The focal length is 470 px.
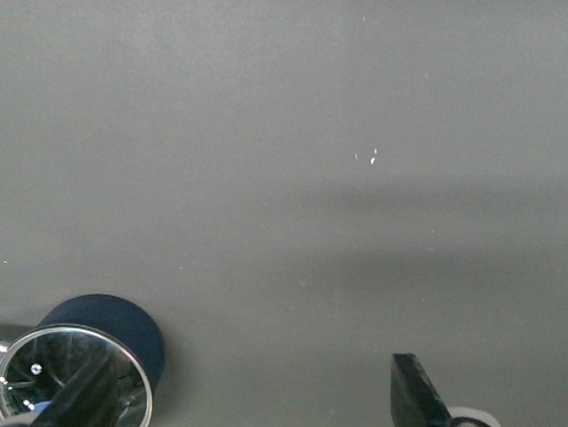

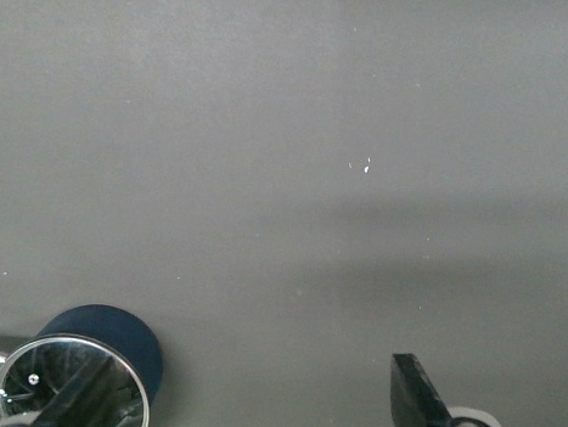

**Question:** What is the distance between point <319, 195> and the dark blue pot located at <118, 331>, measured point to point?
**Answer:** 0.278 m

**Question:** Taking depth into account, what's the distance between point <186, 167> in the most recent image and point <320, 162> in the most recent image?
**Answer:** 0.150 m

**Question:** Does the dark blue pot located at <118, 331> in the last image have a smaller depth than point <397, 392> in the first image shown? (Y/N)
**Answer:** N

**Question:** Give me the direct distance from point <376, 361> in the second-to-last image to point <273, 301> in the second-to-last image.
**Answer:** 0.154 m

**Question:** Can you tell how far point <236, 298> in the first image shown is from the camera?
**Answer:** 0.569 m

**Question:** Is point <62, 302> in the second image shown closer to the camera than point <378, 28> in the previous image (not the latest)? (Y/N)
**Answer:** N

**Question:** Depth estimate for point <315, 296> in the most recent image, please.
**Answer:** 0.565 m

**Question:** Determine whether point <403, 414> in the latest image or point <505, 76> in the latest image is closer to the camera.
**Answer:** Point <403, 414> in the latest image

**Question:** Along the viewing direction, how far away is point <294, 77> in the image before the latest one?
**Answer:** 0.496 m

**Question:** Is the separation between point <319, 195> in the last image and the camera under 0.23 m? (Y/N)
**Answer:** N

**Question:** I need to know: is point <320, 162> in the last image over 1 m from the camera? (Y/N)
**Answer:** N

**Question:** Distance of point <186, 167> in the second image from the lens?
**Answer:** 0.528 m

